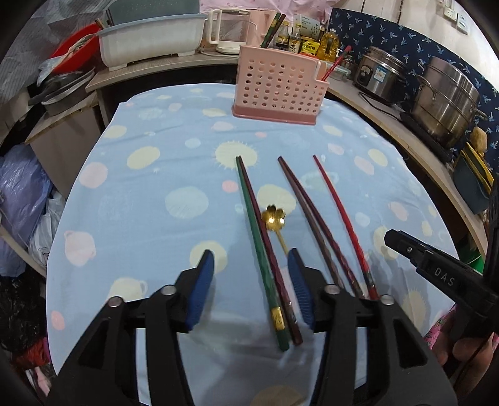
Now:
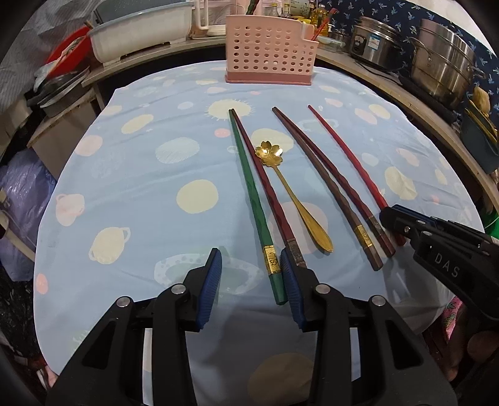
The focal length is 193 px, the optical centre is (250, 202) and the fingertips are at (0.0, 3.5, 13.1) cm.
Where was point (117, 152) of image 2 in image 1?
[124, 191]
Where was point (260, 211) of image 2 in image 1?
[269, 278]
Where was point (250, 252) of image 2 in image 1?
[257, 312]
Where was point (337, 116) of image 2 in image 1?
[337, 167]
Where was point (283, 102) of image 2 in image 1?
[289, 149]
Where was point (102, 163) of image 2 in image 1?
[109, 201]
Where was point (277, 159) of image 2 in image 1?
[280, 225]
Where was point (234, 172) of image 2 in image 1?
[242, 235]
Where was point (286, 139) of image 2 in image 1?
[289, 199]
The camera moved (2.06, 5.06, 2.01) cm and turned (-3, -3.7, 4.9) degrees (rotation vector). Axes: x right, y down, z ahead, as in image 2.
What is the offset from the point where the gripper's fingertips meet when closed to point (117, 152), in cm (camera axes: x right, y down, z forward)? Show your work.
Same point in image 1: (124, 191)
Lens distortion: too large to triangulate
Depth by eye ≈ 19.0 cm
Right of the camera ≈ -16.3 cm
Down from the camera ≈ -6.2 cm
From the fingertips = (right, down, depth) - fingertips = (-16.3, -6.2, 19.0) - (0.0, 3.5, 13.1) = (-16.3, -9.7, 5.9) cm
Between the fingers? no
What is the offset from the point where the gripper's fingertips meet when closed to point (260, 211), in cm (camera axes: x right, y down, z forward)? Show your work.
Same point in image 1: (269, 278)
Lens distortion: too large to triangulate
Depth by eye ≈ 14.7 cm
Right of the camera = (x - centre x) · depth / focal length = (260 - 250) · 14.7 / 193 = 0.8 cm
Down from the camera = (y - centre y) · depth / focal length = (211 - 202) · 14.7 / 193 = 0.7 cm
From the fingertips = (right, down, depth) - fingertips = (0.8, 0.7, 14.7) - (0.0, 3.5, 13.1) = (0.8, -2.8, 1.6) cm
Between the fingers? no
